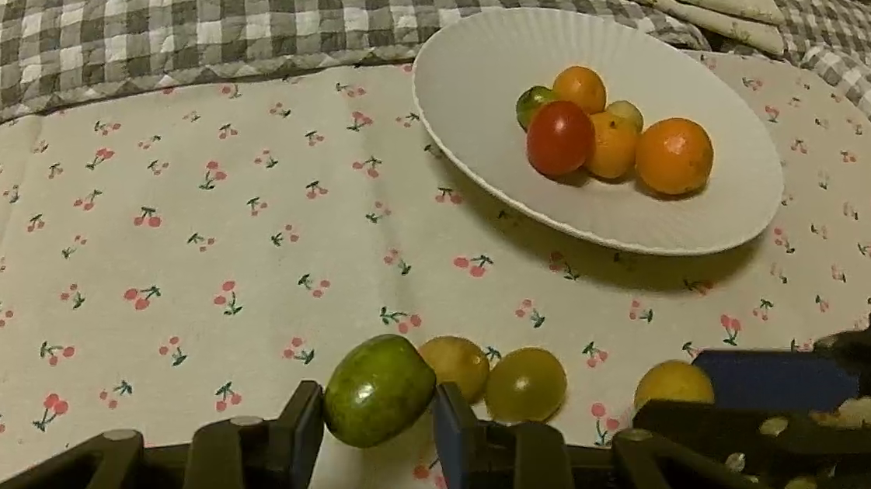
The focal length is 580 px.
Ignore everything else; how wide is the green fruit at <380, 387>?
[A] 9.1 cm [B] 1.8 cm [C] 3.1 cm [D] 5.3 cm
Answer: C
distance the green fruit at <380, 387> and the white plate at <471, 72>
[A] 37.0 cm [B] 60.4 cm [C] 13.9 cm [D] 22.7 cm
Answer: D
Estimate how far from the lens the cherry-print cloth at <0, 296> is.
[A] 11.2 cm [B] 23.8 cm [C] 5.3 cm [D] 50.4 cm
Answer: B
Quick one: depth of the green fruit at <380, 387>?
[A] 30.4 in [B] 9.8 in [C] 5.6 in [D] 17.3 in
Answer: C
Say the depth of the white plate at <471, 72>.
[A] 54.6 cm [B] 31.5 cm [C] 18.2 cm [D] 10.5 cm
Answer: B
